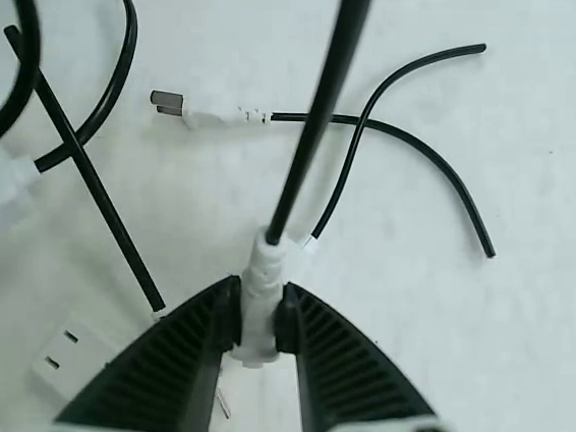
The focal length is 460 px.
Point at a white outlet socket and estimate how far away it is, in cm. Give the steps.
Position in the image: (75, 355)
Opposite edges: (47, 385), (95, 333)
Apparent size = √((95 - 47)² + (385 - 333)²) = 71 px
Real size ≈ 3.1 cm
Depth = focal length × real size / apparent size = 460 × 3.1 / 71 = 20.1 cm
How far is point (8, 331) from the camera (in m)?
0.214
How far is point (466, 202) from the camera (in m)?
0.201
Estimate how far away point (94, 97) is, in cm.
23.4
